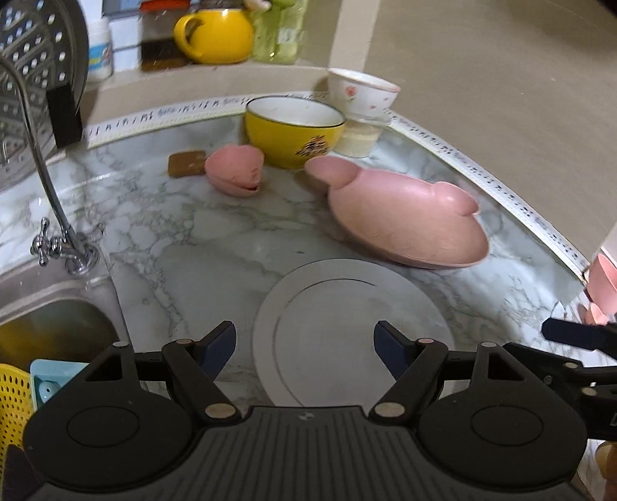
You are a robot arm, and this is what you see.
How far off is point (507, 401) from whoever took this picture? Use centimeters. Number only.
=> 5.3
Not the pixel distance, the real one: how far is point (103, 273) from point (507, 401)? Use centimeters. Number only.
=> 30.2
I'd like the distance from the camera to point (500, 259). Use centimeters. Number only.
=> 31.9
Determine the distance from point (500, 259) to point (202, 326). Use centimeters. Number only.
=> 35.9
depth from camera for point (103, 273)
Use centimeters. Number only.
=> 22.8
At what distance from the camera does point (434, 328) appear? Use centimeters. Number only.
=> 21.4
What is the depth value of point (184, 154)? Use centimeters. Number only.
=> 33.2
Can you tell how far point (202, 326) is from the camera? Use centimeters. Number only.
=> 19.8
